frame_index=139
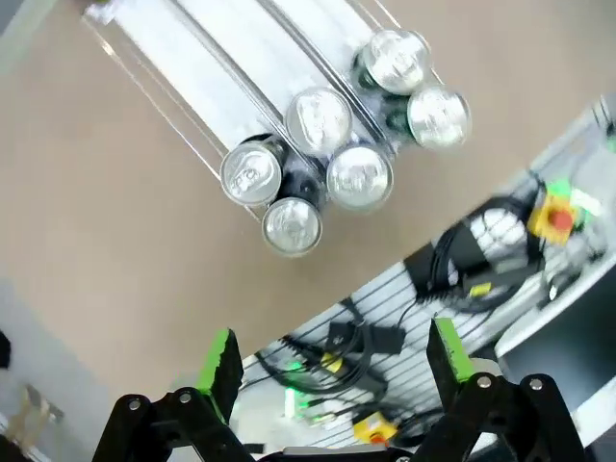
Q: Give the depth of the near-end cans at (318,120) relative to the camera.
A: 249 millimetres
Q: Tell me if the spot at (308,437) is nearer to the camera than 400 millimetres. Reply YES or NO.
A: NO
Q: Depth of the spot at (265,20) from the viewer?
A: 339 millimetres
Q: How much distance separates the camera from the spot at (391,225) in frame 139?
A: 425 millimetres
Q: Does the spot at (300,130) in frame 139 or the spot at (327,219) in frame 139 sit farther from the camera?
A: The spot at (327,219) in frame 139
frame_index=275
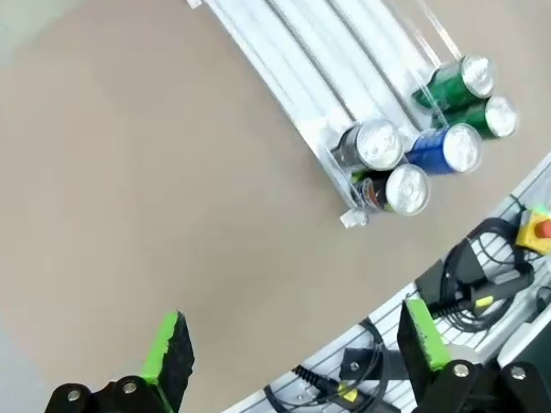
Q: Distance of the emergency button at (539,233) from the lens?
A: 627 millimetres
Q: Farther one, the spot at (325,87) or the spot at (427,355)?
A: The spot at (325,87)
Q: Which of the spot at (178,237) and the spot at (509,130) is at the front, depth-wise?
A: The spot at (509,130)
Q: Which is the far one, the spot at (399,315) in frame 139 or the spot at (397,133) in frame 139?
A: The spot at (399,315) in frame 139
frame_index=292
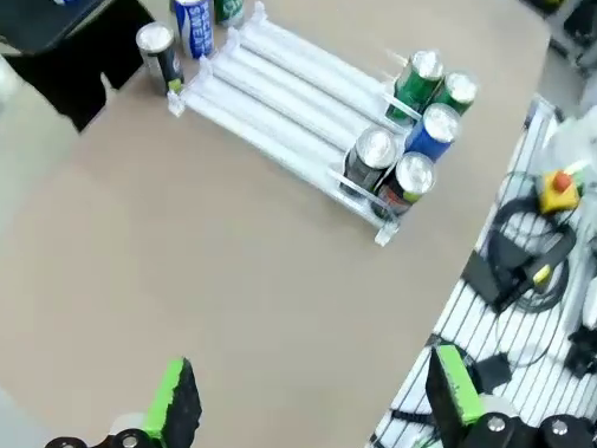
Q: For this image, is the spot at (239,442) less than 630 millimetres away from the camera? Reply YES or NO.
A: YES
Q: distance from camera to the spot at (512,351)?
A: 727 millimetres
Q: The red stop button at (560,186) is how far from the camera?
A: 747 millimetres
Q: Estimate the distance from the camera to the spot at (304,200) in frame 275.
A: 493 millimetres
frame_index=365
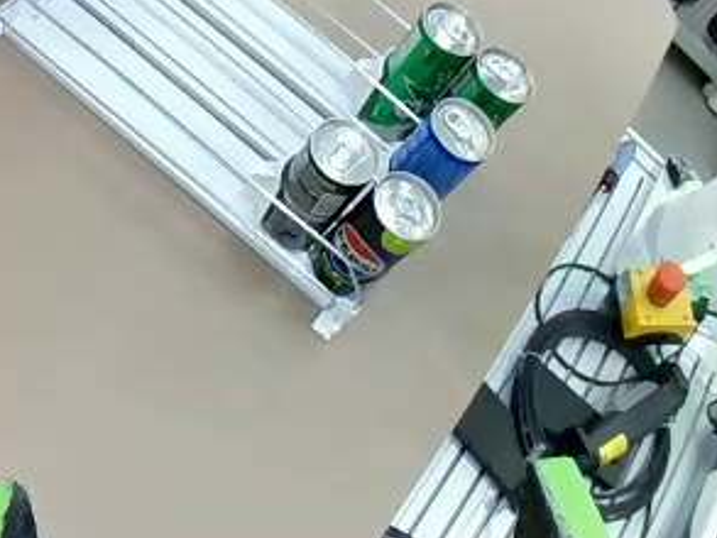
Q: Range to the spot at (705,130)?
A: 2487 millimetres
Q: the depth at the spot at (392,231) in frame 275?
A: 512 millimetres
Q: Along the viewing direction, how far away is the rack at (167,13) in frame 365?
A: 730 millimetres
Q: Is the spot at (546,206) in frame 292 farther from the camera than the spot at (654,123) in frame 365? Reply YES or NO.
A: NO
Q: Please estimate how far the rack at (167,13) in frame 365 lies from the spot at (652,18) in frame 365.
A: 624 millimetres
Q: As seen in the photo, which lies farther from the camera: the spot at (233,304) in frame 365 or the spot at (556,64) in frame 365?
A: The spot at (556,64) in frame 365
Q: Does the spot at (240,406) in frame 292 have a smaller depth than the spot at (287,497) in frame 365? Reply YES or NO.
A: YES
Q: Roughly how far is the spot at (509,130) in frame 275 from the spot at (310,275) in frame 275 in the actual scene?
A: 307 millimetres
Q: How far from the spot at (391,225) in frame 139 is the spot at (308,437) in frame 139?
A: 498 millimetres
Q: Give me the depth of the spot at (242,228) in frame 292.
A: 585 millimetres
